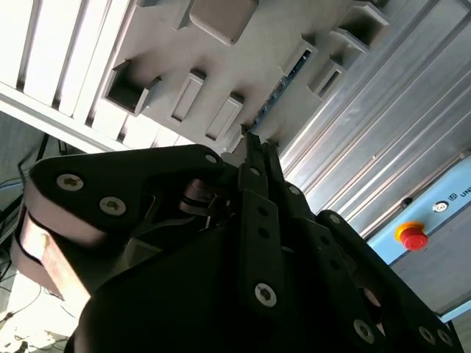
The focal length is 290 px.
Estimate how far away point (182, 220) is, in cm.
11.3
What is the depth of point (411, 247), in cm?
36.2
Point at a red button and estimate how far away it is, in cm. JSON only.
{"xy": [414, 239], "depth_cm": 35.7}
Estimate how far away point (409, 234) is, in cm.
35.9
